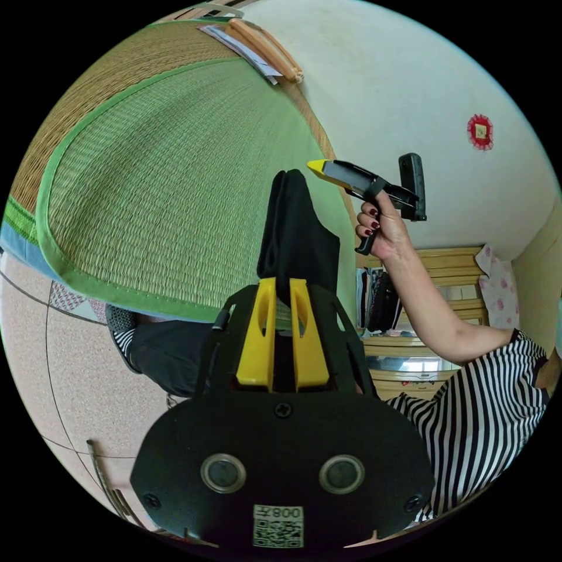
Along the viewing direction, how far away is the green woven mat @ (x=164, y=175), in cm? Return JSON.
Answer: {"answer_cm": 13.9}
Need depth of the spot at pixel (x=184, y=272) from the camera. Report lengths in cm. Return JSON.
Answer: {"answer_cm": 17.2}
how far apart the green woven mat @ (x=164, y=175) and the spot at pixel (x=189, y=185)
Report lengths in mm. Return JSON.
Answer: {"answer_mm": 39}
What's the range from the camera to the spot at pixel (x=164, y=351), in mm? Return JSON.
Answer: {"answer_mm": 297}
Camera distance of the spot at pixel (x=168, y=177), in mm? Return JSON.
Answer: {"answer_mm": 144}
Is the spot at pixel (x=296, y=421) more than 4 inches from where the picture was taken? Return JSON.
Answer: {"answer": false}
